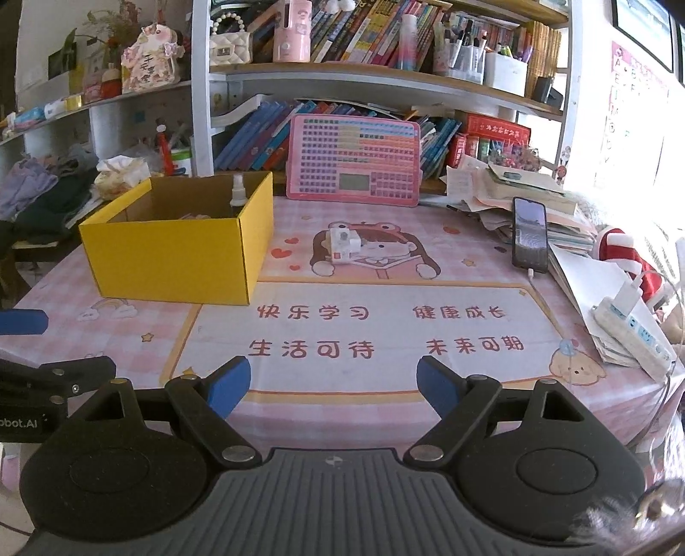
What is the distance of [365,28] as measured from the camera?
59.4 cm

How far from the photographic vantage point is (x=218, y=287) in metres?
0.378

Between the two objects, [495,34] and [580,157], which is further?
[580,157]

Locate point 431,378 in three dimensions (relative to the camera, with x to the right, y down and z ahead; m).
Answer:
(0.039, 0.036, 0.116)

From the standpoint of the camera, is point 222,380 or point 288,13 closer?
point 222,380

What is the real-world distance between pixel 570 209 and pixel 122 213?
0.859 m

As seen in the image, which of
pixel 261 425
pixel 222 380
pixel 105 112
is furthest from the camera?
pixel 105 112

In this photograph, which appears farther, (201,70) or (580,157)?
(580,157)

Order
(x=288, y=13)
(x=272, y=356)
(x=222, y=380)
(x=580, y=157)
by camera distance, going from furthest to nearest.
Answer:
(x=580, y=157) > (x=288, y=13) > (x=272, y=356) > (x=222, y=380)

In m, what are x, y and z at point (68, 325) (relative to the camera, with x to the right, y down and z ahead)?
(-0.367, 0.056, 0.331)

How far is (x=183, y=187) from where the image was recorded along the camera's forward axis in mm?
506

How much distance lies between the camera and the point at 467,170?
0.725m

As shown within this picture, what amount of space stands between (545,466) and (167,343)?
0.368 meters

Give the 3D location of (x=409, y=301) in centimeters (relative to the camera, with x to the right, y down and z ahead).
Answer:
(10.4, 2.2, 42.1)

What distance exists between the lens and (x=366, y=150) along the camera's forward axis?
0.712m

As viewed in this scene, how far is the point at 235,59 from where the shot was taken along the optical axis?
0.583 meters

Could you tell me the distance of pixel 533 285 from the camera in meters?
0.472

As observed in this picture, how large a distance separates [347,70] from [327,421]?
28.27 inches

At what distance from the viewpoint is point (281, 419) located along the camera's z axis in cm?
26.6

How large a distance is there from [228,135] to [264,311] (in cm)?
62.0

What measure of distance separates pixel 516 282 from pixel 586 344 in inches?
6.62

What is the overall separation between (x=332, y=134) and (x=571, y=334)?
25.60 inches

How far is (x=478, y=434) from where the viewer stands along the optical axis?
65mm
